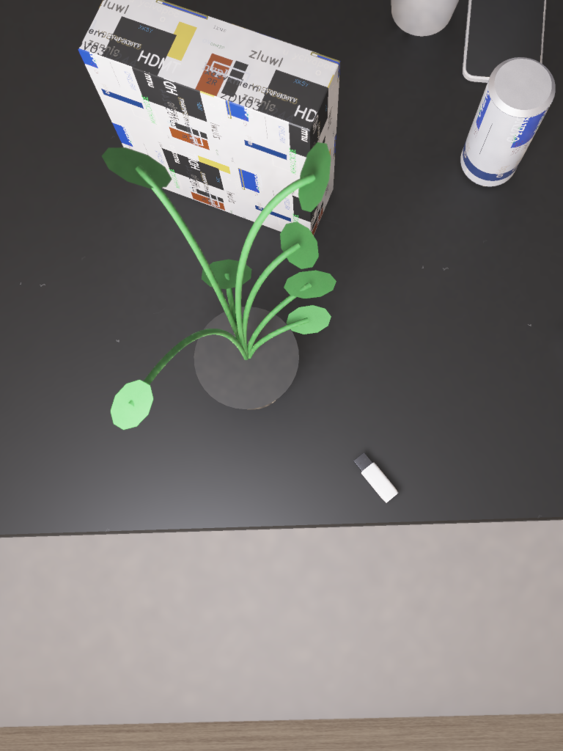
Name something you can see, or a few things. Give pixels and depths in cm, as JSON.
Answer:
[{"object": "can", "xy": [506, 120], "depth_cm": 65.8}, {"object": "plug", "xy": [375, 477], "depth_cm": 71.3}]

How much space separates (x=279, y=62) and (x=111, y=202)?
27.0 cm

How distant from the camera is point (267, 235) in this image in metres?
0.774

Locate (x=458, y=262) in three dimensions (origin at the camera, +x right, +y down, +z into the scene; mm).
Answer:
(164, -104, 762)

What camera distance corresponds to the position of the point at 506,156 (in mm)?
713

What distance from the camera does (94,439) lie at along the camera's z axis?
74.0 centimetres

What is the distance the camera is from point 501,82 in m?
0.651

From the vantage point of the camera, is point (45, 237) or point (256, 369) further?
point (45, 237)

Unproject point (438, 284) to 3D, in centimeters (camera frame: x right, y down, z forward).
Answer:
(14.4, -8.4, 75.8)

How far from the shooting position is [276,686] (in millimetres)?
1510

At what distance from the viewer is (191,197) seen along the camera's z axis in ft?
2.563

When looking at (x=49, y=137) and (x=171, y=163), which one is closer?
(x=171, y=163)

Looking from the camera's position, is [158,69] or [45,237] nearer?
[158,69]

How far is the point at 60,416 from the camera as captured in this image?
0.745 meters

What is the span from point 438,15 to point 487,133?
0.535ft

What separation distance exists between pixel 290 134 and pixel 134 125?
6.30 inches

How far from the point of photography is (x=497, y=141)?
0.692m

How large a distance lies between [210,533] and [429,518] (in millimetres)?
916
